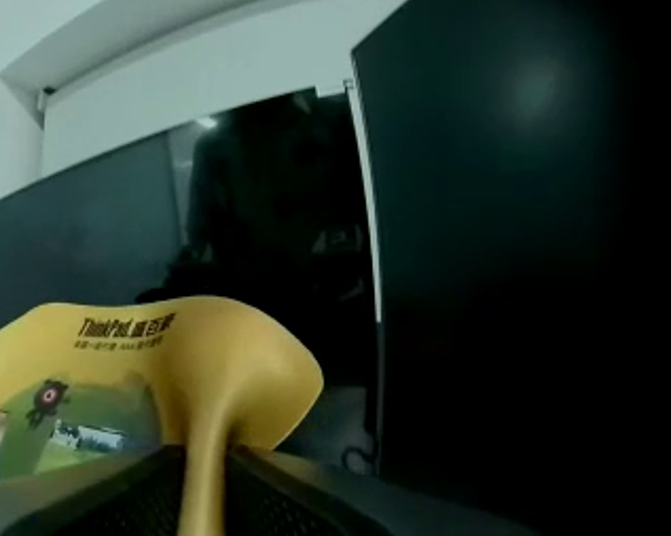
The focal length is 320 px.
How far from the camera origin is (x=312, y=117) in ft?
0.824

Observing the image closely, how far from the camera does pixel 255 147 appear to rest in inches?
9.99

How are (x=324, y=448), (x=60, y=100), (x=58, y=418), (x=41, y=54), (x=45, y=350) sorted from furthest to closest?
(x=60, y=100) → (x=41, y=54) → (x=324, y=448) → (x=45, y=350) → (x=58, y=418)

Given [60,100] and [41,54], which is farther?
[60,100]

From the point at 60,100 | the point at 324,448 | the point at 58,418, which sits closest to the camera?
the point at 58,418

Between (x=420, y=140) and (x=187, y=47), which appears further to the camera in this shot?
(x=187, y=47)

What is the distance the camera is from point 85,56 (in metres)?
0.610

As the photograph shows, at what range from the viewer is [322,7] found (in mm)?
623

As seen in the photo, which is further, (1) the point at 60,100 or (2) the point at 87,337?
(1) the point at 60,100

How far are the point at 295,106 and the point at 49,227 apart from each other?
0.987 feet

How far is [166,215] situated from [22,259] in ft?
0.767

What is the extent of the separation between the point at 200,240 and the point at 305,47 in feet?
1.861

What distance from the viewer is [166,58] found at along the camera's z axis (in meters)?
0.632

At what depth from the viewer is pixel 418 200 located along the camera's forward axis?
0.153 m

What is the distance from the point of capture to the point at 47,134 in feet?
2.094

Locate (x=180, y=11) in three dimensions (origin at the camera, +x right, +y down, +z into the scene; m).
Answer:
(-0.311, -0.637, 0.609)

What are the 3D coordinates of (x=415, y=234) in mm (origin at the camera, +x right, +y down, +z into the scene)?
(37, -15, 154)

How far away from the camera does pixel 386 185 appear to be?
16.7 cm

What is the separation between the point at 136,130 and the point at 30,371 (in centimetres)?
68.9

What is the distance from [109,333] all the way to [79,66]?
958 millimetres

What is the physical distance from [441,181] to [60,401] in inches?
8.69

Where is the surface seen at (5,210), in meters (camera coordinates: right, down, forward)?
(-0.421, -0.091, 0.271)

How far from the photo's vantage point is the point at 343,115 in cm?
25.0
